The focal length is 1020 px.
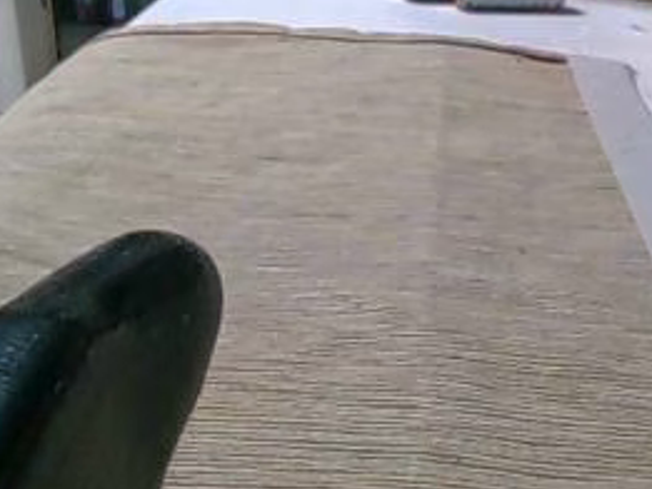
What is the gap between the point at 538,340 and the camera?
195 mm

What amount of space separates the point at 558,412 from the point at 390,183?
3.89 inches

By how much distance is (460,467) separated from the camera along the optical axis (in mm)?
163

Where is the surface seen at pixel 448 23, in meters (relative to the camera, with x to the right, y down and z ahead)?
(0.050, -0.089, 0.396)

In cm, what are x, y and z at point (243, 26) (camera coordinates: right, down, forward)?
(-3.0, -8.1, 37.6)

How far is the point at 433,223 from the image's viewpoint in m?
0.240

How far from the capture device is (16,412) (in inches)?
2.74

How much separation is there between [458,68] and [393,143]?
0.237 feet

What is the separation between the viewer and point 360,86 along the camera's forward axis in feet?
1.071

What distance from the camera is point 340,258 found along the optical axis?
225 mm

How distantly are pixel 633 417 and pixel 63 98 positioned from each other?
0.207m

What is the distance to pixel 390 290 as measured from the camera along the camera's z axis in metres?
0.211

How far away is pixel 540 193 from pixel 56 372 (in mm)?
197

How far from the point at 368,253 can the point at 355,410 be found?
0.186 feet

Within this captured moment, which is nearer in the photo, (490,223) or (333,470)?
(333,470)

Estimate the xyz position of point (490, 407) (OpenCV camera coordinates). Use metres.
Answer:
(0.029, 0.029, 0.176)

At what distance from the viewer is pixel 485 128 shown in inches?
11.59

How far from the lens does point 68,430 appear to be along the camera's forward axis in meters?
0.072

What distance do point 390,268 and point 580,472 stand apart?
0.072 m
